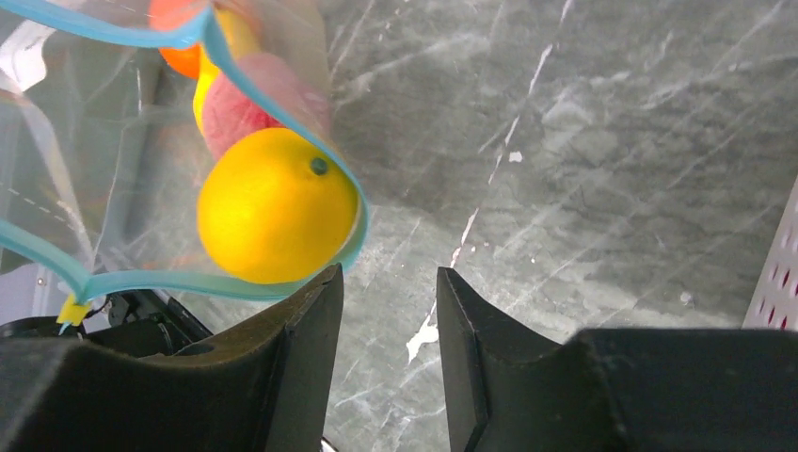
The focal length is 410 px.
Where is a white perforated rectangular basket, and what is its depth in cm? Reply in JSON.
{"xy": [774, 301], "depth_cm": 16.8}
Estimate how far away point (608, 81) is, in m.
0.211
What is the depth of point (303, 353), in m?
0.089
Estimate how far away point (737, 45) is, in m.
0.184
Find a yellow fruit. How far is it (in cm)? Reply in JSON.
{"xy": [278, 204], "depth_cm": 15.3}
